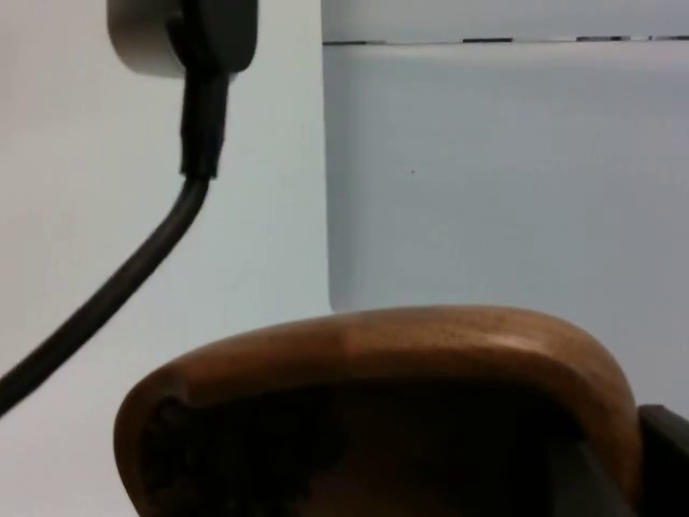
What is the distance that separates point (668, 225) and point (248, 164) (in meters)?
0.341

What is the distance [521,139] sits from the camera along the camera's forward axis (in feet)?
1.832

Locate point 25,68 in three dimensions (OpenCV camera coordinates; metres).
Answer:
(-0.174, -0.115, 0.363)

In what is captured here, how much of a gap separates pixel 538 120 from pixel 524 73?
0.129 ft

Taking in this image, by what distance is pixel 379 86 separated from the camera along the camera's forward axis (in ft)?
1.960

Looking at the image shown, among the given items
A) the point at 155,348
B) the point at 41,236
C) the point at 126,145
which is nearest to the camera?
the point at 41,236

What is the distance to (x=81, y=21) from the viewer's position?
38.6 centimetres

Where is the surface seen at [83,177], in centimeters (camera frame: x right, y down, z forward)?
(-15.9, -6.1, 40.5)

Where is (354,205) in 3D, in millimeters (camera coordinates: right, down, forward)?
(11, -72, 651)

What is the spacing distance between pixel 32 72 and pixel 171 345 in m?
0.211

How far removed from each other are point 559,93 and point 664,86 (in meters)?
0.077

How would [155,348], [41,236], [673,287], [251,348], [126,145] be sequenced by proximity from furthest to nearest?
[673,287]
[155,348]
[126,145]
[41,236]
[251,348]

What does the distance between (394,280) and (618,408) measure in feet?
1.805

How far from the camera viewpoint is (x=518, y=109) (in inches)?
21.75

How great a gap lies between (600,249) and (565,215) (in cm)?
4.0

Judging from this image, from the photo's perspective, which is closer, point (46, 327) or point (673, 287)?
point (46, 327)

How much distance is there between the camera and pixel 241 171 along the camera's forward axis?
0.521 m

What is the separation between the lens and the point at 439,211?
606 mm

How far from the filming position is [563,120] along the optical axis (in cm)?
54.1

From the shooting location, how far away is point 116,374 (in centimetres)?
45.4

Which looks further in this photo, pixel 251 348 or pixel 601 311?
pixel 601 311

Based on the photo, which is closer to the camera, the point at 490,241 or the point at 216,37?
the point at 216,37

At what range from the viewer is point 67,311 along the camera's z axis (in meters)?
0.413
